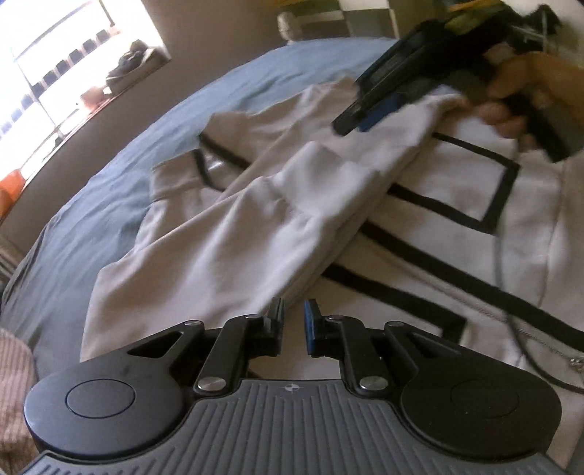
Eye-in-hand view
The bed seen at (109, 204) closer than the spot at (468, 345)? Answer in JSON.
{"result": false}

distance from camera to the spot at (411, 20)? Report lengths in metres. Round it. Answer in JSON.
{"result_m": 0.93}

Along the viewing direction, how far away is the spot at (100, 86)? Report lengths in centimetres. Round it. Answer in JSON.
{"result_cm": 135}

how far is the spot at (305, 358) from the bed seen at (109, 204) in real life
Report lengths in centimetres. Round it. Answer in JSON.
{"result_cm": 55}

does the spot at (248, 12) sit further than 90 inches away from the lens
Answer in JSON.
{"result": false}

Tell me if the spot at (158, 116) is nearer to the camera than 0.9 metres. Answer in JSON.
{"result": false}

